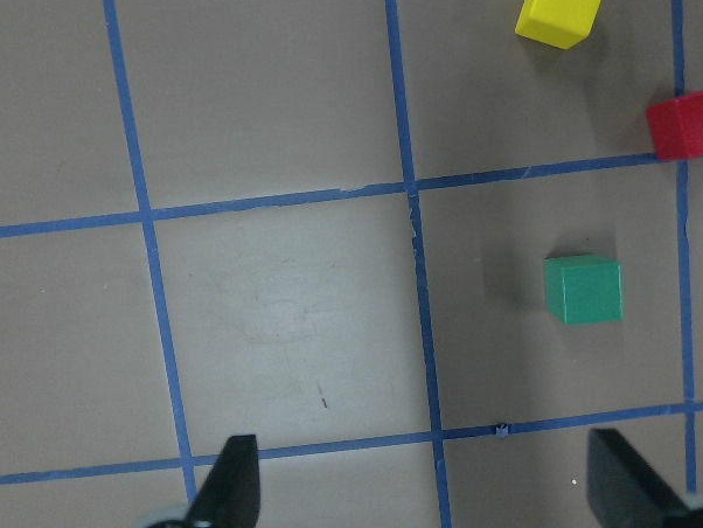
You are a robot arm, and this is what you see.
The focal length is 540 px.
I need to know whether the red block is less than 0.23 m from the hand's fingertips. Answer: No
